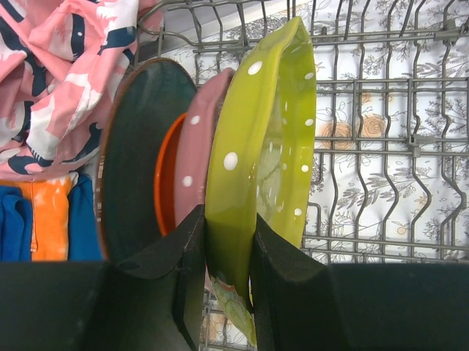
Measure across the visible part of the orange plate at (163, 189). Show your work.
Actual size ≈ 9.2 cm
Edges: (161, 233), (172, 124)
Apparent size = √((172 - 161)² + (233 - 124)²) = 110 px
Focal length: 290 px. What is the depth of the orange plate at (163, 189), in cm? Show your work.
Distance = focal length × actual size / apparent size = 290 × 9.2 / 110 = 24.3 cm
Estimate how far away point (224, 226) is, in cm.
11.6
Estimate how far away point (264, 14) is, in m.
0.343
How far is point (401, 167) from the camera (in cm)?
32.4
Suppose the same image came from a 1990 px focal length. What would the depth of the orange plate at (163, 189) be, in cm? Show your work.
Distance = focal length × actual size / apparent size = 1990 × 9.2 / 110 = 166.4 cm
